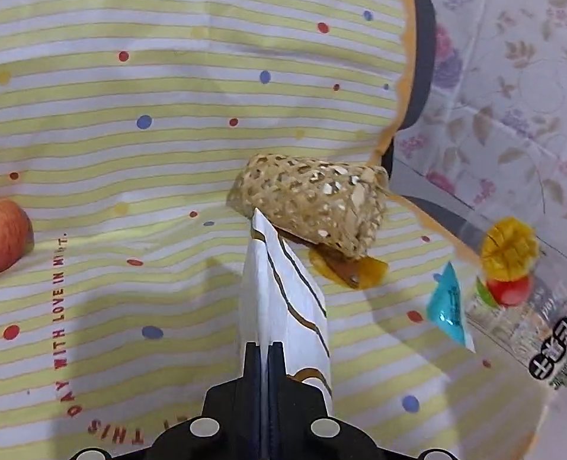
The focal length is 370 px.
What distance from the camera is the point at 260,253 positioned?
0.502 feet

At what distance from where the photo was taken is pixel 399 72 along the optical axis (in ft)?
1.481

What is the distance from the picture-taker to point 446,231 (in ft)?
1.466

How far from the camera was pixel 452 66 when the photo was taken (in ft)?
2.042

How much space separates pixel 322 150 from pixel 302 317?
34.4 cm

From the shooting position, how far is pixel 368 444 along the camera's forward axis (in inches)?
2.67

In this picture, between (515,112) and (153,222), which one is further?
(515,112)

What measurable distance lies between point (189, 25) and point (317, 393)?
33.1 cm

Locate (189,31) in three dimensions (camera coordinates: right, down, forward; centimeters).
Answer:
(-8.5, -19.0, 30.1)

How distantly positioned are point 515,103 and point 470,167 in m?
0.165

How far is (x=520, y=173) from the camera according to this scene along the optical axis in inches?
22.63

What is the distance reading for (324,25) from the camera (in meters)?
0.379

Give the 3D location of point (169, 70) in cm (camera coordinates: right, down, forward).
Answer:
(-10.3, -15.2, 30.9)

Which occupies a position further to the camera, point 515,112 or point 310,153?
point 515,112

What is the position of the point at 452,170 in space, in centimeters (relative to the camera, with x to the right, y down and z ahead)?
(34.8, -12.7, 69.2)

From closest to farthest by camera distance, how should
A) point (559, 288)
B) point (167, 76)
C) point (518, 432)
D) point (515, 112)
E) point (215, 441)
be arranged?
point (215, 441), point (559, 288), point (518, 432), point (167, 76), point (515, 112)

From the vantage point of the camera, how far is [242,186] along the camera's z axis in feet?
1.218

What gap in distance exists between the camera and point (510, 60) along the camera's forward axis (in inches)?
20.72

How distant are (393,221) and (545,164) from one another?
36.2 centimetres

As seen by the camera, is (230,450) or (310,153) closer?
(230,450)

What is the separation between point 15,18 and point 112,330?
28.0cm

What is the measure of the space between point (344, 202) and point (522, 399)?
0.780ft

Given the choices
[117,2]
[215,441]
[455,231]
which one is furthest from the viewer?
[455,231]
